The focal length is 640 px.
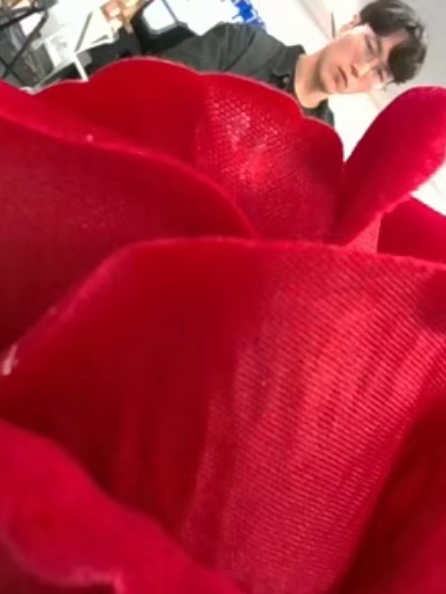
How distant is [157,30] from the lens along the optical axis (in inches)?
80.68

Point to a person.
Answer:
(237, 51)

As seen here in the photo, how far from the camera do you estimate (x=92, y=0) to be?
603.2cm

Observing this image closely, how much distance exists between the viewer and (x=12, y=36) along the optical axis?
514.3 centimetres

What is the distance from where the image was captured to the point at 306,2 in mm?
6130

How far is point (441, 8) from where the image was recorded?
4.298 metres

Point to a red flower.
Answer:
[205, 394]
